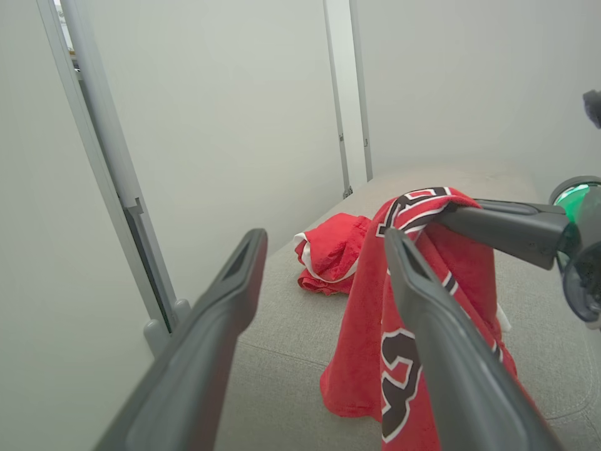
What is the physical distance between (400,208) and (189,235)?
2.290 feet

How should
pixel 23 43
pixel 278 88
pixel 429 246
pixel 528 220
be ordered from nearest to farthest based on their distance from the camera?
pixel 528 220 < pixel 429 246 < pixel 23 43 < pixel 278 88

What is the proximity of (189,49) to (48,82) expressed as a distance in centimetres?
32.1

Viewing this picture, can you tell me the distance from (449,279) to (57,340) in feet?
2.162

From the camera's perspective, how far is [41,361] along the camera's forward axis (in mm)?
538

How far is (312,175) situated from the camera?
1.273 metres

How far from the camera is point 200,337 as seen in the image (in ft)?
0.235

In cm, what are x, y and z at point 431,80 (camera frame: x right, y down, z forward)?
(47.7, -53.2, 105.1)

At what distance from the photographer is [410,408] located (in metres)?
0.167

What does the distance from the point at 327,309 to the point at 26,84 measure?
1.923 ft

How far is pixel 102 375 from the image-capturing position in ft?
2.058

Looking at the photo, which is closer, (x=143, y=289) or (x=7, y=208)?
(x=7, y=208)

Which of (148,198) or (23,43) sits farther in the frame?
(148,198)

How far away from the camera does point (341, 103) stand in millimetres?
1321

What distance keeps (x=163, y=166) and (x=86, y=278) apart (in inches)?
10.73

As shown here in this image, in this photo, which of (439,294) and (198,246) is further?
(198,246)

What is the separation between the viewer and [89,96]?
58.7 centimetres

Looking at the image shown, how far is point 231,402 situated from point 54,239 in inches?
15.95

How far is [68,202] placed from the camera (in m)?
0.566

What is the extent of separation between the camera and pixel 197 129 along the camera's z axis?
783 mm

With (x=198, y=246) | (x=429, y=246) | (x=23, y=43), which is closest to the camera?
(x=429, y=246)

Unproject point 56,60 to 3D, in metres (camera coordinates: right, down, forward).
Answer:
(-0.411, -0.278, 0.531)

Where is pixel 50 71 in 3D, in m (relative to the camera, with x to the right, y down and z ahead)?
(-0.416, -0.256, 0.526)
